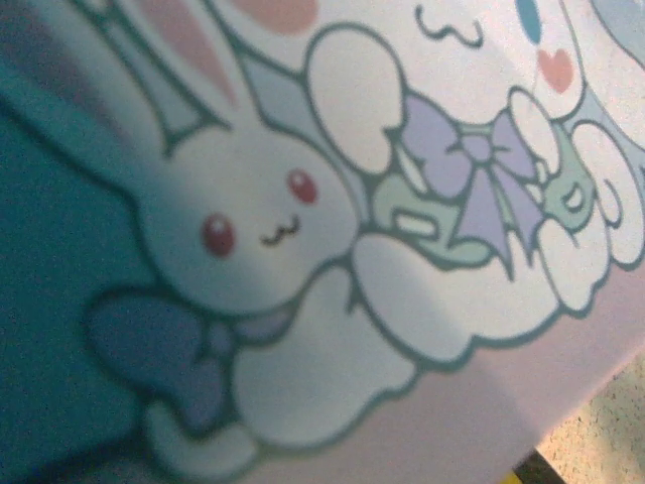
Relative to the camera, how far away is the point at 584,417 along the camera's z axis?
187 mm

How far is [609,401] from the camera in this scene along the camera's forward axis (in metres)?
0.204

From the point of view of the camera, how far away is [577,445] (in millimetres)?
181
